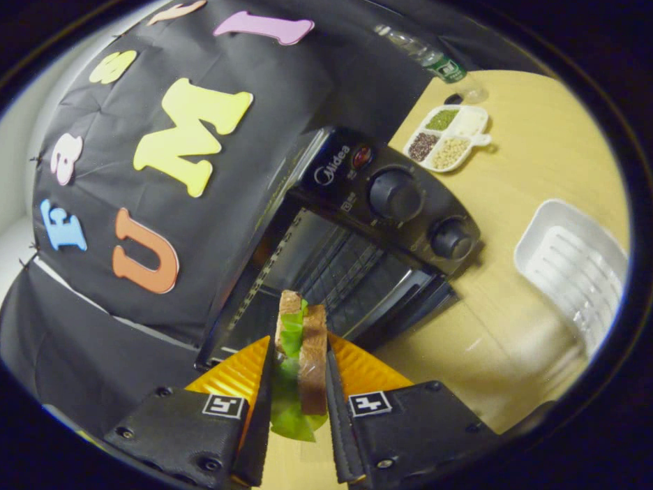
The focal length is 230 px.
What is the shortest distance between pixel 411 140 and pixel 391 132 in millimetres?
166

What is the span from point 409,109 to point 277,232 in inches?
21.75

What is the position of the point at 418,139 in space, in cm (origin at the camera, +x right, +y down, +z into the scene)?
(17.2, -21.1, 33.7)

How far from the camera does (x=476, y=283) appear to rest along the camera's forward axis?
185mm

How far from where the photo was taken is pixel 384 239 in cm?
16.2

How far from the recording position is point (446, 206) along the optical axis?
15.6 centimetres

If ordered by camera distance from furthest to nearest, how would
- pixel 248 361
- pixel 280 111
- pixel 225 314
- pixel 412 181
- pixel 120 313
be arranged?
pixel 120 313, pixel 280 111, pixel 225 314, pixel 412 181, pixel 248 361

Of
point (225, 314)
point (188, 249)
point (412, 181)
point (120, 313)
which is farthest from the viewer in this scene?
point (120, 313)

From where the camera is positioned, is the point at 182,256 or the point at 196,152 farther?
the point at 182,256

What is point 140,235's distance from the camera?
558 mm

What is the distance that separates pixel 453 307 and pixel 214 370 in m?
0.215

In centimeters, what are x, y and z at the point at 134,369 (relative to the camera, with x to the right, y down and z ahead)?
(-66.5, 52.4, 45.6)

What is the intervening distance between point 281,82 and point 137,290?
3.286 ft

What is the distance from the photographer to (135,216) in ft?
1.708

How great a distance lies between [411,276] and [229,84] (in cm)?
59.3

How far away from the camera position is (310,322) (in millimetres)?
132

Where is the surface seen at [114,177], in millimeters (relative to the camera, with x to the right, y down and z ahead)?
(-641, -249, 430)

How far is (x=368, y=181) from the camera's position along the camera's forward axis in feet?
0.443

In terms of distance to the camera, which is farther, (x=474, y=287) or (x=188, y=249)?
(x=188, y=249)

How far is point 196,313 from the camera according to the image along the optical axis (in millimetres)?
783

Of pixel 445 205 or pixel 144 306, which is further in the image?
pixel 144 306

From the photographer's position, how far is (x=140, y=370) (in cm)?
46.4

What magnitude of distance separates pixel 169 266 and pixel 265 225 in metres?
0.718
